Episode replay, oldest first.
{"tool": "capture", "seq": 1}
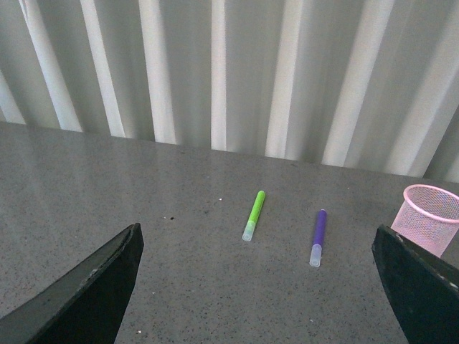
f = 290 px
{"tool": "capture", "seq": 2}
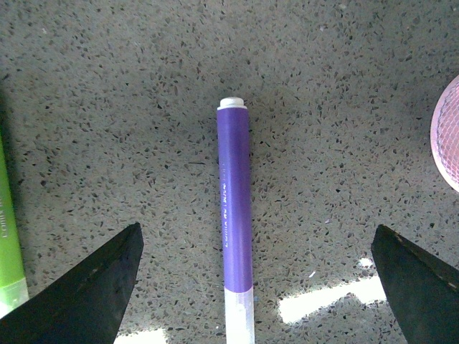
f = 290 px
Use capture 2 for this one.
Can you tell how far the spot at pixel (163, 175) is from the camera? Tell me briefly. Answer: Approximately 6.1 inches.
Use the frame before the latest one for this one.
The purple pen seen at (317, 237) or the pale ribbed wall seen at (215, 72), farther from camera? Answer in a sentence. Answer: That's the pale ribbed wall.
